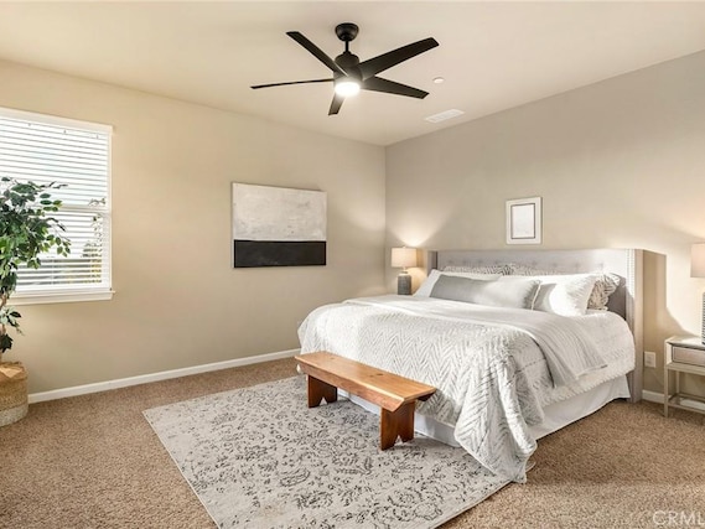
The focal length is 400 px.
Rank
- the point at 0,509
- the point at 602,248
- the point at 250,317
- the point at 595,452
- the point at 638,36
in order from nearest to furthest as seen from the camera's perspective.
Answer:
the point at 0,509
the point at 595,452
the point at 638,36
the point at 602,248
the point at 250,317

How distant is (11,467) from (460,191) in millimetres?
4654

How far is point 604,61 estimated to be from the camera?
3268 mm

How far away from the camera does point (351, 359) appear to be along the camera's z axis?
9.77 feet

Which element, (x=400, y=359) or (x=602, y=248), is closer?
(x=400, y=359)

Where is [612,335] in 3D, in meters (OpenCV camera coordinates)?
(1.97, 0.54, 3.10)

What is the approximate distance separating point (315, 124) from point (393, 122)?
0.92 m

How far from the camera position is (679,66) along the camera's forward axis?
10.6 feet

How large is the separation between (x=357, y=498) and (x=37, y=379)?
115 inches

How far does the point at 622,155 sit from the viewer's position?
11.6ft

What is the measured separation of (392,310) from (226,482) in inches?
69.2

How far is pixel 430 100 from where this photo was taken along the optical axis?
4.05 m

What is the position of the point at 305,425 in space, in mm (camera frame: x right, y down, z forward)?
(-335, 1130, 2774)

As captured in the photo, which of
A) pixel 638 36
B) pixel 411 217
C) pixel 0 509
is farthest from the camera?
pixel 411 217

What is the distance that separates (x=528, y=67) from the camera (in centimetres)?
334

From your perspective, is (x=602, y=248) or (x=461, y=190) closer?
(x=602, y=248)

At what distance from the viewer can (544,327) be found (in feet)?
8.60

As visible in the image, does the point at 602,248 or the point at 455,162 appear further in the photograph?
the point at 455,162

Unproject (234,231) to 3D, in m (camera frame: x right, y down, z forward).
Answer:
(-1.29, -0.37, 4.29)

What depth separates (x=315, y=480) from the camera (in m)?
2.11

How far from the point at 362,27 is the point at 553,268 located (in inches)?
109

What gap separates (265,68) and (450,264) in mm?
2948

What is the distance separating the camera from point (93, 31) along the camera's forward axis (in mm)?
2685
